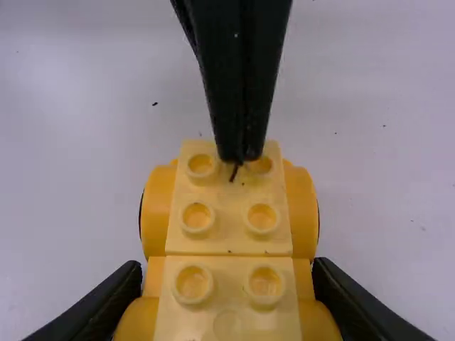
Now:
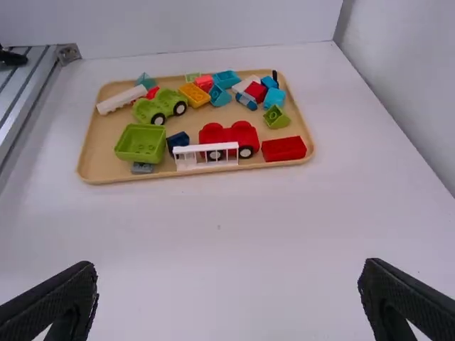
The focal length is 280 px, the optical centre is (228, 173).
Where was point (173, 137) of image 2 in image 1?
out of view
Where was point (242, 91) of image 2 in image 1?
out of view
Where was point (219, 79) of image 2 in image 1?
out of view
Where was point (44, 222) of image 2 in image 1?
out of view
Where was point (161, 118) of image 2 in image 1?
out of view
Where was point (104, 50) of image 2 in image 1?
out of view
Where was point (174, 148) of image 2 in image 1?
out of view
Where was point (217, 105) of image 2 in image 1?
out of view
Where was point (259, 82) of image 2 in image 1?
out of view
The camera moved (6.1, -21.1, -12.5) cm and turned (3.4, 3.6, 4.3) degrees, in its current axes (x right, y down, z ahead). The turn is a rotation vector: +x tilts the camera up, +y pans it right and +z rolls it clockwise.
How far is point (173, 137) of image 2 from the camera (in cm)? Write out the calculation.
Same point in image 1: out of view, so can't triangulate
Depth ≈ 43.6 cm
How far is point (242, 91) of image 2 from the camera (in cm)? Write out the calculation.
Same point in image 1: out of view, so can't triangulate
Depth ≈ 53.5 cm
